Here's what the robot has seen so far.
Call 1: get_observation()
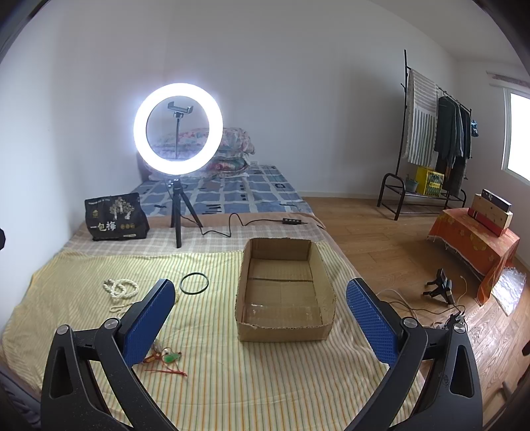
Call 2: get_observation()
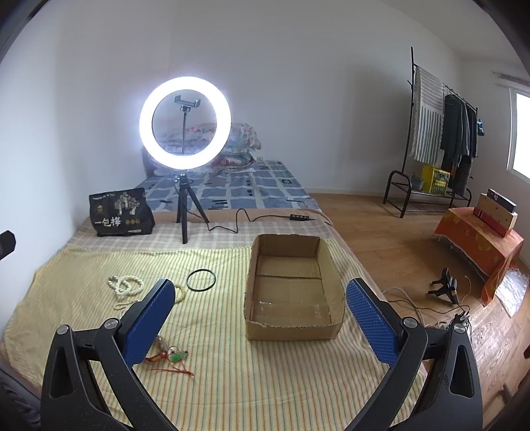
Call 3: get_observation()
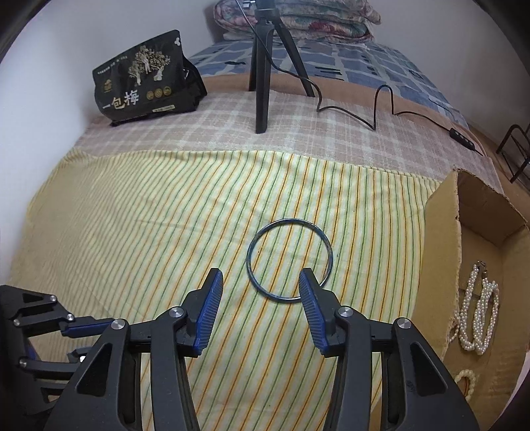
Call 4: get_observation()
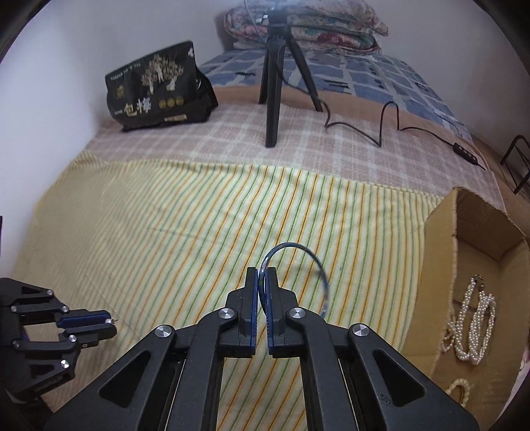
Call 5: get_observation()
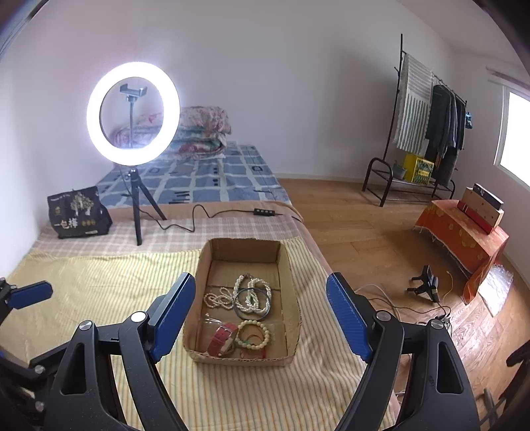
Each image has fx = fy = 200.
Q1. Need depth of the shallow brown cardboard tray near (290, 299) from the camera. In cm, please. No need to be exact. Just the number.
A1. 34

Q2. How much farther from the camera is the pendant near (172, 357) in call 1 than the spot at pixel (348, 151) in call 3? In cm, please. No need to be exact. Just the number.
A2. 5

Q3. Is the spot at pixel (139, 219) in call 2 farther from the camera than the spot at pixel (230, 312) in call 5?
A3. Yes.

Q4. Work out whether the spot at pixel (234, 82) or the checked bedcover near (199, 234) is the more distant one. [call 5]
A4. spot at pixel (234, 82)

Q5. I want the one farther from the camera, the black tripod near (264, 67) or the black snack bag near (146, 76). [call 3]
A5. black snack bag

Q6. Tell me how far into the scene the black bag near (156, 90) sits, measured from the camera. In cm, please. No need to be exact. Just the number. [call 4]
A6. 28

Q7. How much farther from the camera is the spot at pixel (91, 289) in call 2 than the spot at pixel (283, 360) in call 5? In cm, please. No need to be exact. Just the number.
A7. 11

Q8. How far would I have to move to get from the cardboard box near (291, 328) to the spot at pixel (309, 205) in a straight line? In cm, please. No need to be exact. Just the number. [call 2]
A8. 68

